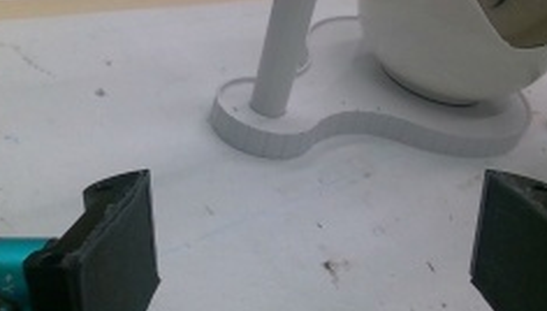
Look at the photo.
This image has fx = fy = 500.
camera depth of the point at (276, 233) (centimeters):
22.4
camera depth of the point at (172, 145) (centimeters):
25.7
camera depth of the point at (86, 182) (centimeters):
22.3
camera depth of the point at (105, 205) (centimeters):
8.9
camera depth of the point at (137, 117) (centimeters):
26.9
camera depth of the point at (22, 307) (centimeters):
7.6
